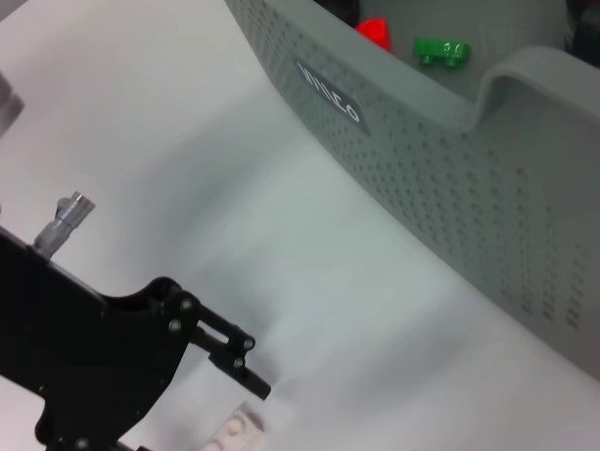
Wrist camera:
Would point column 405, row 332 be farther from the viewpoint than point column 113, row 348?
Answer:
Yes
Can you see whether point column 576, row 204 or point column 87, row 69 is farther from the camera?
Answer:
Point column 87, row 69
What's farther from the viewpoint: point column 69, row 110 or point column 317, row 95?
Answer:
Point column 69, row 110
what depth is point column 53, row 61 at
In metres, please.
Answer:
Around 0.511 m
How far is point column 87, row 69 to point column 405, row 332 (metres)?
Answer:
Around 0.349 m
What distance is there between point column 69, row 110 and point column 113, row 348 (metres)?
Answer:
Around 0.315 m
